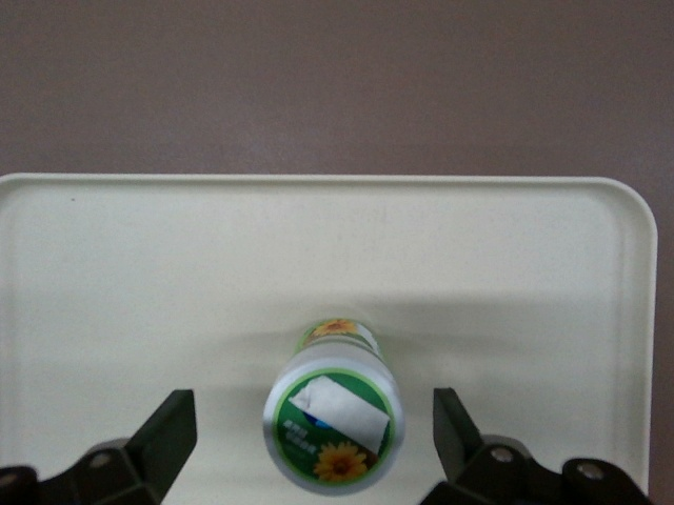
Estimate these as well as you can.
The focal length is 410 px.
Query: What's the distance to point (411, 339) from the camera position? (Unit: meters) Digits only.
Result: 0.237
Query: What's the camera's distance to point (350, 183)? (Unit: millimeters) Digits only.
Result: 230
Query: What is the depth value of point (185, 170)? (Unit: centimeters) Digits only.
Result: 23.7
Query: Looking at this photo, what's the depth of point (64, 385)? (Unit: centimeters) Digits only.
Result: 24.0
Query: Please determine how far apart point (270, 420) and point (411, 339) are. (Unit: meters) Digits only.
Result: 0.113
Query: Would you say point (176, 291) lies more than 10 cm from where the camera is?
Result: Yes
